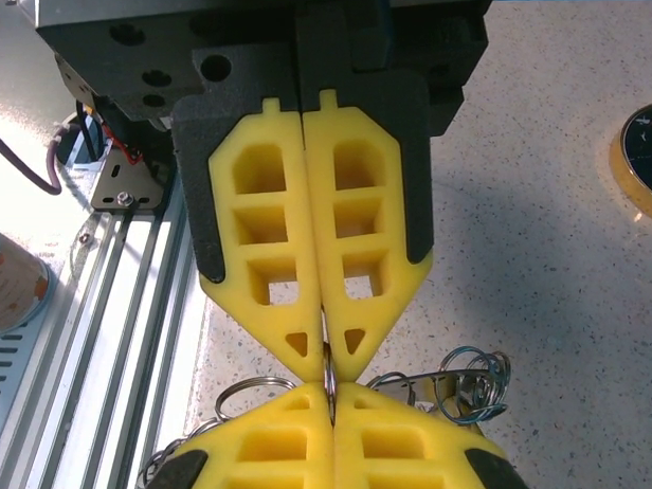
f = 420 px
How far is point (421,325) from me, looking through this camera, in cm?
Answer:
approx. 33.2 cm
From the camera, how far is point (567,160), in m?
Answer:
approx. 0.409 m
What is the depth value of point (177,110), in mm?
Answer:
approx. 85 mm
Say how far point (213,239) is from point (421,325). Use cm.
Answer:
approx. 27.2 cm
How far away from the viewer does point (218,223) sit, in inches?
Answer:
approx. 3.4 in
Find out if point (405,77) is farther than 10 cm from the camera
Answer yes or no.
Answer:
no
